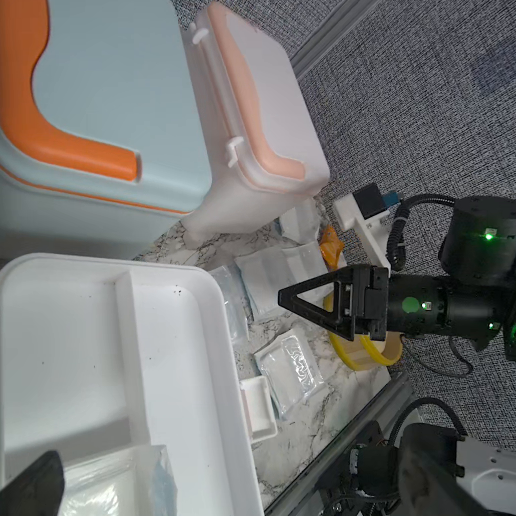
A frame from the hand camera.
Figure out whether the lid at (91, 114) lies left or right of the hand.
Left!
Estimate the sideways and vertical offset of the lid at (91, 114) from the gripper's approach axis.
Left 8.3 cm, then up 7.8 cm
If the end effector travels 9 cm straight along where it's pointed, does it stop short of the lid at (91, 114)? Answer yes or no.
yes
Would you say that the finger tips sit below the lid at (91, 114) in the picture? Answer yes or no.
Yes
